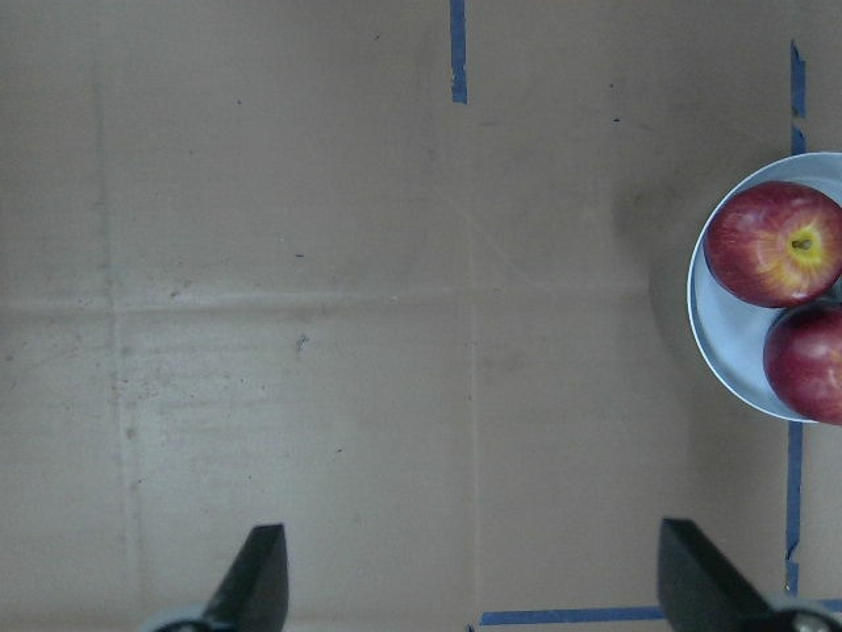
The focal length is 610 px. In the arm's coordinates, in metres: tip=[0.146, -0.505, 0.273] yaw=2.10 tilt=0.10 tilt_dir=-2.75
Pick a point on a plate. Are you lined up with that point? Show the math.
Plate: at (722, 345)
Going straight down, the gripper lands at: (439, 395)
Gap right in the picture ≈ 0.199 m
Gap up in the picture ≈ 0.033 m
Picture right, in the arm's axes = (cos(yaw), sin(yaw)) = (cos(2.10), sin(2.10)) = (-0.505, 0.863)
Picture up, in the arm's axes = (-sin(yaw), cos(yaw)) = (-0.863, -0.505)
Move = gap right × picture right + gap up × picture up = 0.199 × (-0.505, 0.863) + 0.033 × (-0.863, -0.505) = (-0.129, 0.155) m
Goal = tip + move = (0.146, -0.505) + (-0.129, 0.155) = (0.017, -0.350) m
Distance to move = √((-0.129)² + 0.155²) = 0.202 m
Lined up (within 0.02 m)? 0.202 ≥ 0.02, so no
